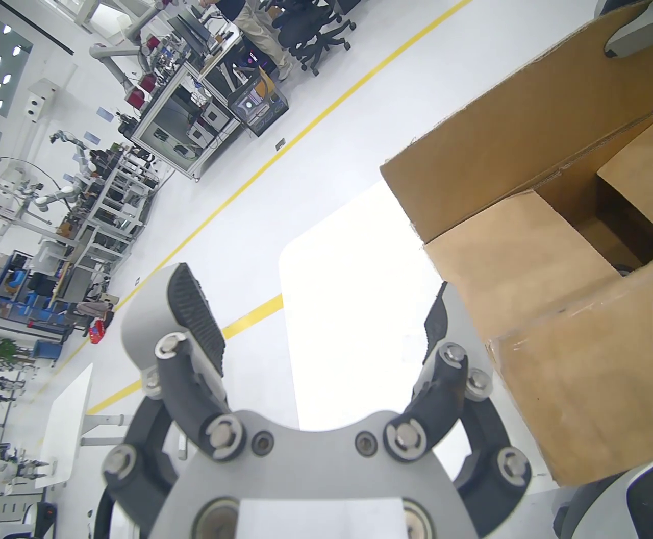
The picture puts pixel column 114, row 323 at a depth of 330 cm.
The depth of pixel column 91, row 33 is 448 cm.
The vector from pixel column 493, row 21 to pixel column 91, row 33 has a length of 761 cm.
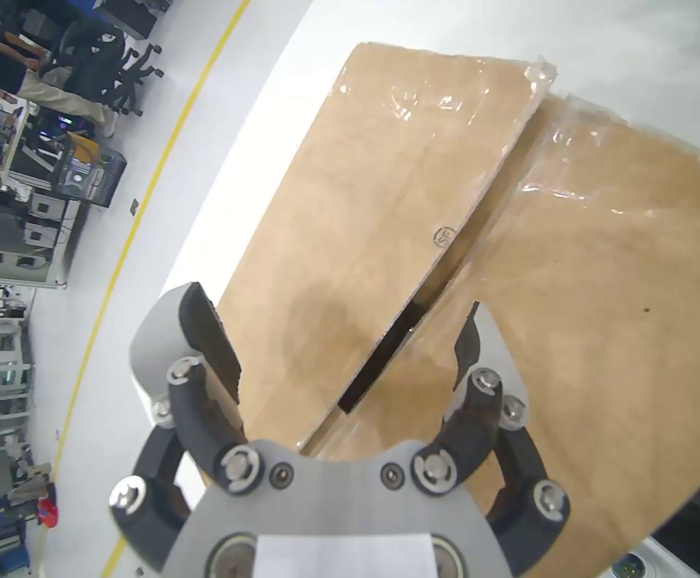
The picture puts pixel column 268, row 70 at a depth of 137 cm.
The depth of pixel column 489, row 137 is 11 cm.
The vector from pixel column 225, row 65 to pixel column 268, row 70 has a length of 46 cm.
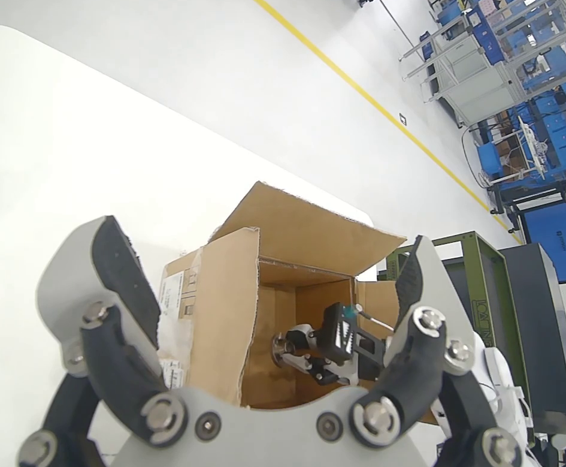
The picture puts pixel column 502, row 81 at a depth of 353 cm.
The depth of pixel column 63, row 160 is 41 cm.
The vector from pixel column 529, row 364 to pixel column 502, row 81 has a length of 383 cm.
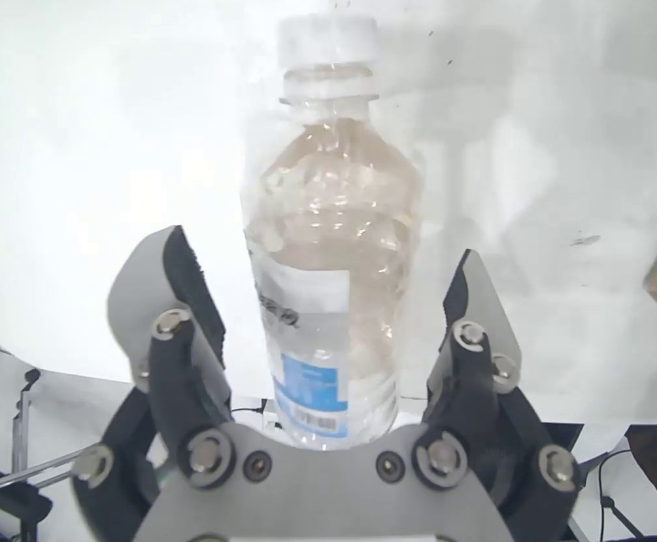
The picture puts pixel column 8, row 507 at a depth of 111 cm.
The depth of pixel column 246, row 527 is 5 cm.
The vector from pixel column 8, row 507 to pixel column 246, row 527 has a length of 184 cm.
